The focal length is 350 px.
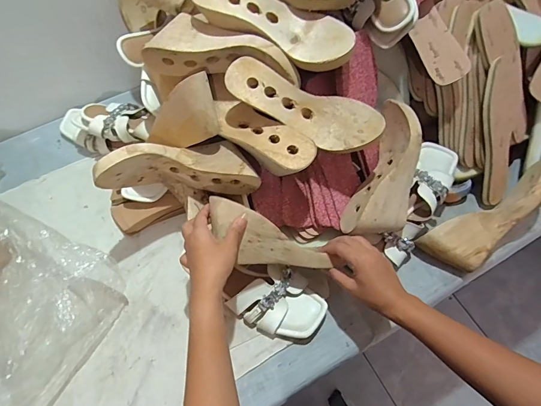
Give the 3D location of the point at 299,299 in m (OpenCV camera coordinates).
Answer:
(0.044, 0.147, 0.530)

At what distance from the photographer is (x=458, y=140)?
58.2 centimetres

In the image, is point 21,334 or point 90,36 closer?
point 21,334

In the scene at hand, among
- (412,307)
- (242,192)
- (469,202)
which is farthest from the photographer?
(469,202)

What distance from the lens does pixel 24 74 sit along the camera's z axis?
0.65 m

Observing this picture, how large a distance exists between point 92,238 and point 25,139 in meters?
0.29

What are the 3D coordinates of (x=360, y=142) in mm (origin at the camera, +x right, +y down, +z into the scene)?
(125, -85, 486)

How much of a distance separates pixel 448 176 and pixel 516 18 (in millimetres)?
272

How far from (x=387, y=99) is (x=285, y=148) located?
0.668ft

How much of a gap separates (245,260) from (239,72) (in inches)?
10.27

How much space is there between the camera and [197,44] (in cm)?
47.9

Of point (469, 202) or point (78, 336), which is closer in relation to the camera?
point (78, 336)

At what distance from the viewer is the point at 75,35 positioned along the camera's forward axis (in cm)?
64.8

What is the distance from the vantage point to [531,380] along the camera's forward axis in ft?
1.12

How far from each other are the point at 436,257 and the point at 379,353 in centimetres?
78.8

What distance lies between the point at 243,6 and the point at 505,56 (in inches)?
15.97

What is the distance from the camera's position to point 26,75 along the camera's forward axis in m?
0.65

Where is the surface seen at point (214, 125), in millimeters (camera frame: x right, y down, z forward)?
(-81, -111, 504)

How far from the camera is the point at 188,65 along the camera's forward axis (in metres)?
0.51

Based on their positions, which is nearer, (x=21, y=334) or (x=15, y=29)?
(x=21, y=334)

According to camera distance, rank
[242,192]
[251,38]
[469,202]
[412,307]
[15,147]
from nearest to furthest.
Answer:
[412,307] → [251,38] → [242,192] → [469,202] → [15,147]

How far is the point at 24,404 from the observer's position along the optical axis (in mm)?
487

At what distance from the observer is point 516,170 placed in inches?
25.97
